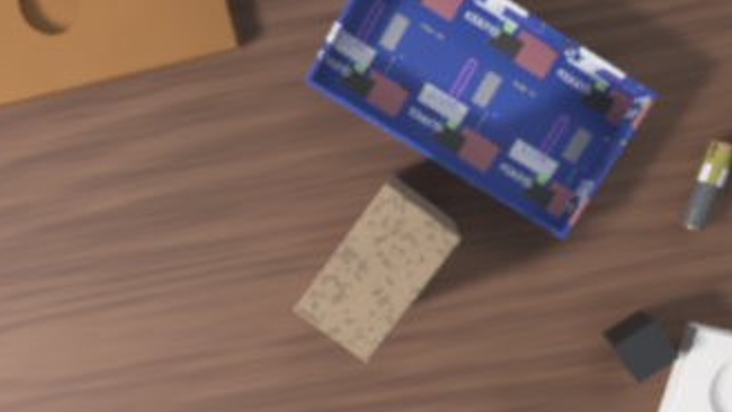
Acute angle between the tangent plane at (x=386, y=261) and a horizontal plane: 0°
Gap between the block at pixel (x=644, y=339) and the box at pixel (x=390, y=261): 117 mm
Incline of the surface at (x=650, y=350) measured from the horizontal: 0°
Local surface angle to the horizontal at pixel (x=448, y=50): 0°
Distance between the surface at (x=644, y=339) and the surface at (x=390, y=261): 164 mm
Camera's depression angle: 83°
